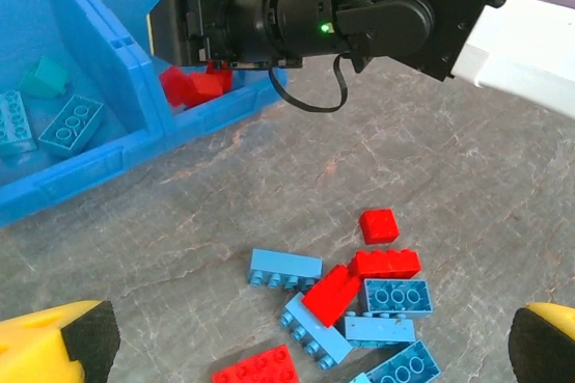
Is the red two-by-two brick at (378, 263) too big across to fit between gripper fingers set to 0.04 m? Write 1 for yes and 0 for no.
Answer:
0
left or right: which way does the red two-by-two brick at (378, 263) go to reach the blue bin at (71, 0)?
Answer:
left
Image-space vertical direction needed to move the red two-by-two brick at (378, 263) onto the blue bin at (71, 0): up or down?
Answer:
up
